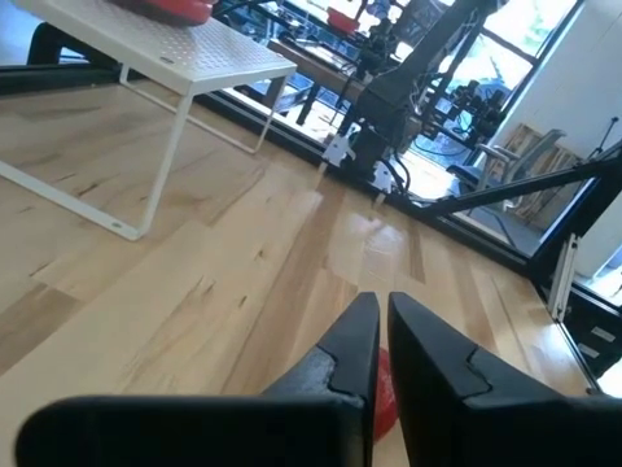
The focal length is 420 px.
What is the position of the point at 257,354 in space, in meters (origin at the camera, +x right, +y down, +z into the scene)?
(-0.037, 0.084, 0.296)

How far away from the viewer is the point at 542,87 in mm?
3518

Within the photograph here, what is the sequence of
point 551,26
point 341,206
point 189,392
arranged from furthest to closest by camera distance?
point 551,26, point 341,206, point 189,392

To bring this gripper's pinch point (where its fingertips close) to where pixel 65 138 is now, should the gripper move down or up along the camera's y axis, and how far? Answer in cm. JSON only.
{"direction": "up", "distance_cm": 11.2}

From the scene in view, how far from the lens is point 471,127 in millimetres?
2430

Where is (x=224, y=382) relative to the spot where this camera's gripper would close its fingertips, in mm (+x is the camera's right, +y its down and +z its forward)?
(-73, 72, 158)

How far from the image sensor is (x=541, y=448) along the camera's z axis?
0.120ft

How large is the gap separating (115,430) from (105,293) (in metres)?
0.277

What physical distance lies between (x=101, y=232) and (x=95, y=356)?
0.119m

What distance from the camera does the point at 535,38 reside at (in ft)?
11.667

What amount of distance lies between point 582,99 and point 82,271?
4181 millimetres

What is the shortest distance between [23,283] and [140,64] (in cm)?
15.3

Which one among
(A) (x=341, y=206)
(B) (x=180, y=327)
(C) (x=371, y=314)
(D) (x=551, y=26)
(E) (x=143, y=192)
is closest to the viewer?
(C) (x=371, y=314)

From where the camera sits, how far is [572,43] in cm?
334.8

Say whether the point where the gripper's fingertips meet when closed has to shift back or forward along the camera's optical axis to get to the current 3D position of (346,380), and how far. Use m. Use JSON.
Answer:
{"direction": "back", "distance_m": 0.047}

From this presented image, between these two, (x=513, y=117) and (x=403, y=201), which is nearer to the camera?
(x=403, y=201)

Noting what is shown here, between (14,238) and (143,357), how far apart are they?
124 mm

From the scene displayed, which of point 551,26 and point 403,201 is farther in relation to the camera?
point 551,26

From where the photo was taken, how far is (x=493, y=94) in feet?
7.850

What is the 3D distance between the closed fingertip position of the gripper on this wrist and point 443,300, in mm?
414

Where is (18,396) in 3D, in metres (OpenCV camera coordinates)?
(-0.139, 0.078, 0.212)

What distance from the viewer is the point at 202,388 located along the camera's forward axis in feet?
0.839

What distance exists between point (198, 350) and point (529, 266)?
0.617 meters

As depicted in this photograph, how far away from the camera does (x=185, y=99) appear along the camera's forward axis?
0.289m

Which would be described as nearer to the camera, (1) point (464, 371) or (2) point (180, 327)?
(1) point (464, 371)

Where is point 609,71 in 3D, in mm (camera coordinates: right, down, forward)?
(2511, -1361, 3302)

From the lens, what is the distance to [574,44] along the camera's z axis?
10.970ft
